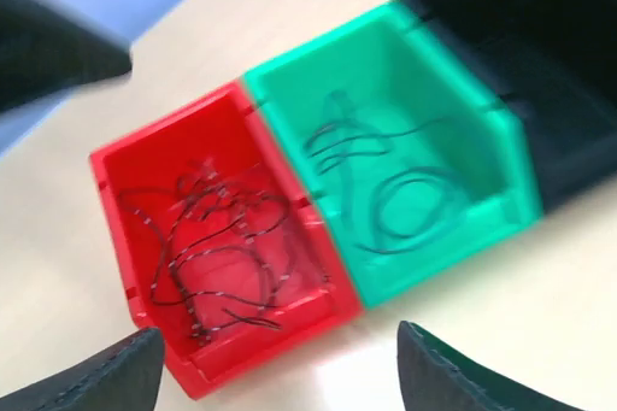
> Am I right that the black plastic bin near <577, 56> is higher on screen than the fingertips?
yes
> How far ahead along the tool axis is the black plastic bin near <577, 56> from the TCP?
about 26.1 cm
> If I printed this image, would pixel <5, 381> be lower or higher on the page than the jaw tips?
lower
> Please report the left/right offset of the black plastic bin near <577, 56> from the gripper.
right 21.3 cm
